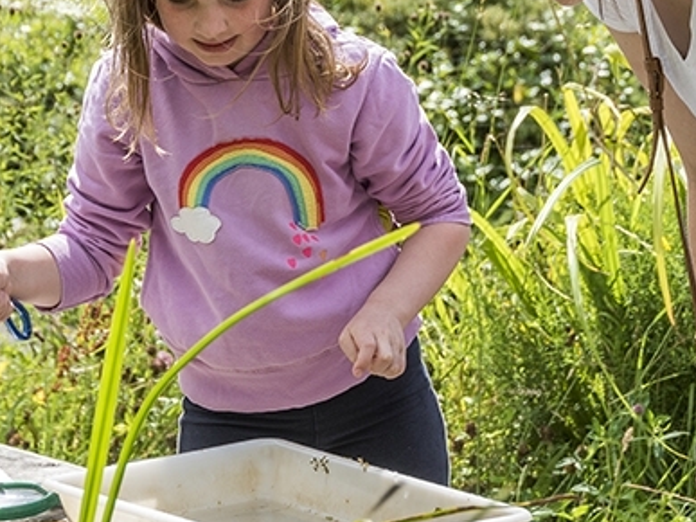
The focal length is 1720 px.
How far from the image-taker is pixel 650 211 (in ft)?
9.50

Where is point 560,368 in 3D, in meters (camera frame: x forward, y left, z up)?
(2.82, -0.34, -0.17)

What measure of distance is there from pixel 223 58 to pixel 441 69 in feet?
6.03

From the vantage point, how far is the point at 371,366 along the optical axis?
193 centimetres

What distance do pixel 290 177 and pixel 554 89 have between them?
2161 mm

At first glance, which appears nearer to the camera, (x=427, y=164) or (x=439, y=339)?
(x=427, y=164)

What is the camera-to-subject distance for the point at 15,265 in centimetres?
207

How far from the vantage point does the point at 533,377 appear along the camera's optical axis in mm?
2831

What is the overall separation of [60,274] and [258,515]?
1.34 ft

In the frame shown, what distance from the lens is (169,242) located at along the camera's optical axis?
7.11 ft

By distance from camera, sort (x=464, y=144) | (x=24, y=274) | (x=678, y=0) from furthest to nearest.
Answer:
(x=464, y=144)
(x=24, y=274)
(x=678, y=0)

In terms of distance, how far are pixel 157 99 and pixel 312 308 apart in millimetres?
324

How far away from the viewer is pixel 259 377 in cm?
216

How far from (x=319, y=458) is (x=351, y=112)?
17.2 inches

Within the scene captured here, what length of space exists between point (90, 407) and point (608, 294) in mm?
971

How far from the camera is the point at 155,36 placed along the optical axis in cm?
215

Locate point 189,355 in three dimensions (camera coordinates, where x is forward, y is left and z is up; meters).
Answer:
(0.99, 0.09, -0.05)

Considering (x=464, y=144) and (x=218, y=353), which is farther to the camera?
(x=464, y=144)

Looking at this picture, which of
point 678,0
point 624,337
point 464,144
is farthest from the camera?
point 464,144

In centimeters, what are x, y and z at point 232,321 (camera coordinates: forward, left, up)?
(97, 6, -3)

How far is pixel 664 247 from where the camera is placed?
2.70 metres

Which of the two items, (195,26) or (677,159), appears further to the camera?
(677,159)

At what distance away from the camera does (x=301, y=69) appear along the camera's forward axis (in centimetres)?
206
